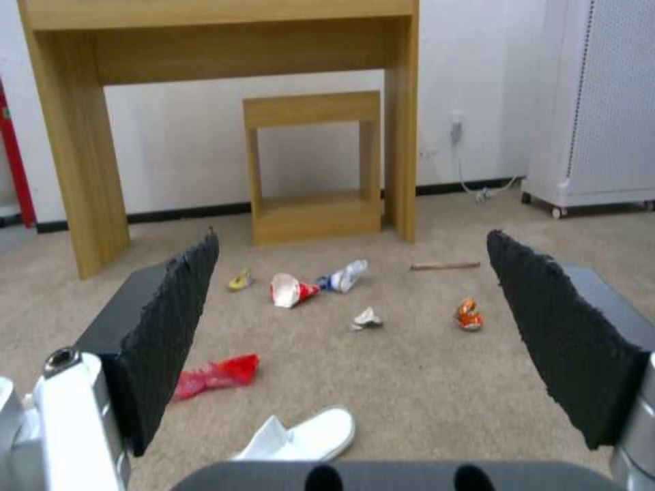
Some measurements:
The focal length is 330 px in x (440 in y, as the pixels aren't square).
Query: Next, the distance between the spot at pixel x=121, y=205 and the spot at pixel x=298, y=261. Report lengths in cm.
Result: 94 cm
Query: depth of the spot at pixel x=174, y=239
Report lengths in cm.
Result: 163 cm
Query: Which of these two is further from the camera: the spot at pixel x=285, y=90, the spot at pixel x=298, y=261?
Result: The spot at pixel x=285, y=90
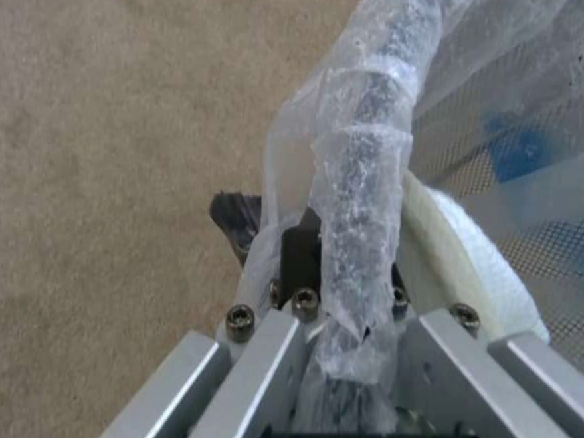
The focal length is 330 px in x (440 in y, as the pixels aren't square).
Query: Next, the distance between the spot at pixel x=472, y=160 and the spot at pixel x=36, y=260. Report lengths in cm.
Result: 43 cm
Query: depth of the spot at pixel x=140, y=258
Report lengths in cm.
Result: 38 cm
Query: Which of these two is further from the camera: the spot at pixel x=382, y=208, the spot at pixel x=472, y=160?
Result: The spot at pixel x=472, y=160
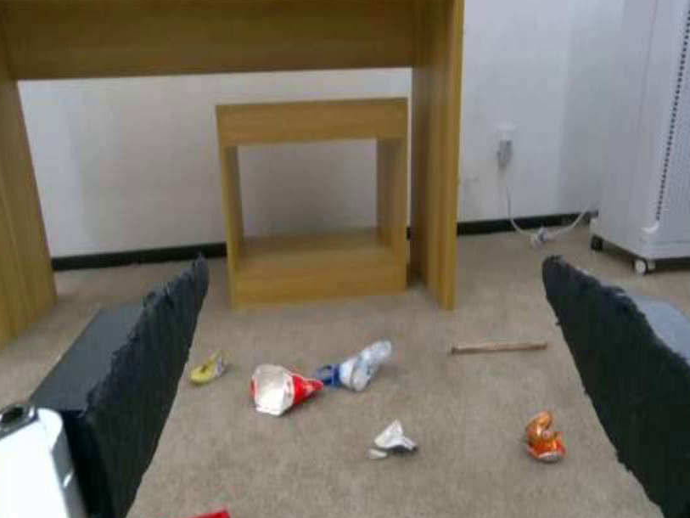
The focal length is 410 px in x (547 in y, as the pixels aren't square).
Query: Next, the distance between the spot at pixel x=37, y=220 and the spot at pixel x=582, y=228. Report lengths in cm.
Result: 227 cm
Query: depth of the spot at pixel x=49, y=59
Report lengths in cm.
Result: 128 cm
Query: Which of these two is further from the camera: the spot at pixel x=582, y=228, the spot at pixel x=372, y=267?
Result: The spot at pixel x=582, y=228
